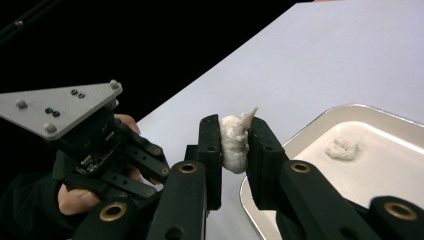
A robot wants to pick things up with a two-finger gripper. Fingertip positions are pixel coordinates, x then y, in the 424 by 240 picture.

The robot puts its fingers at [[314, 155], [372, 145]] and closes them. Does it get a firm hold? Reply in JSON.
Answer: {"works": true}

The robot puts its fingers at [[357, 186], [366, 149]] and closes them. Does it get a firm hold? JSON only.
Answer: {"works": false, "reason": "slips"}

